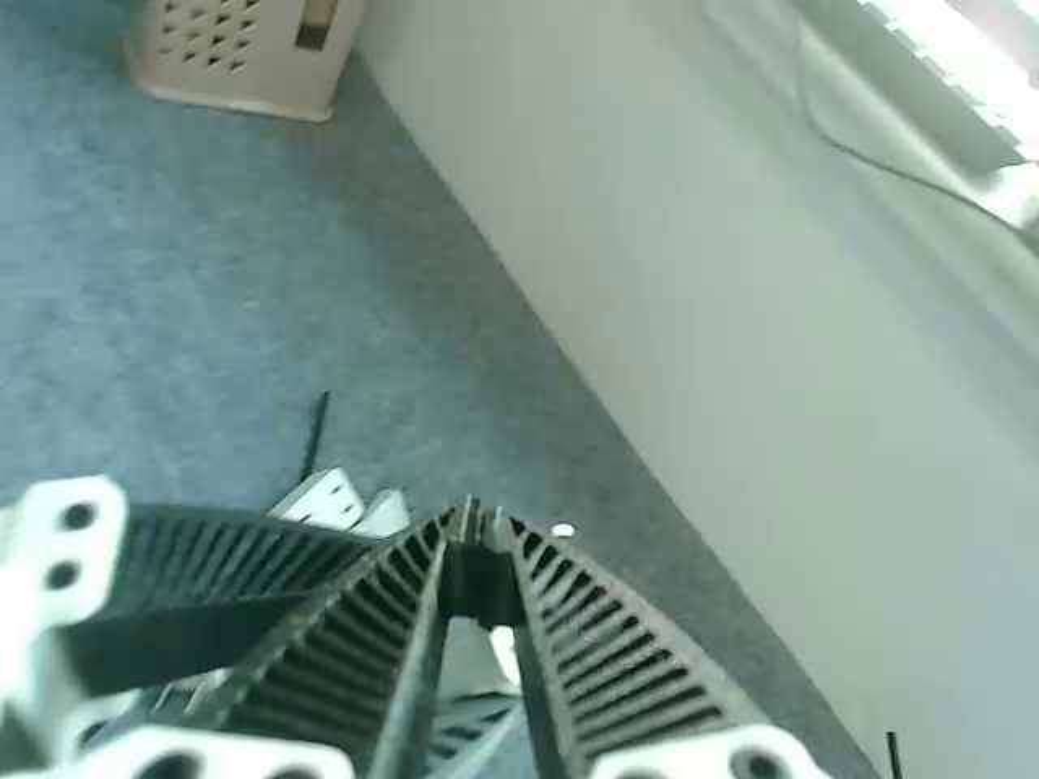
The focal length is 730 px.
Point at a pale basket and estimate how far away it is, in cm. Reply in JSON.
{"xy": [245, 55], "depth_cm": 51.5}
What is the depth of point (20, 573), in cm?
10.4
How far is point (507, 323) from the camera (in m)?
0.54
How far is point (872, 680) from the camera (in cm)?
45.1
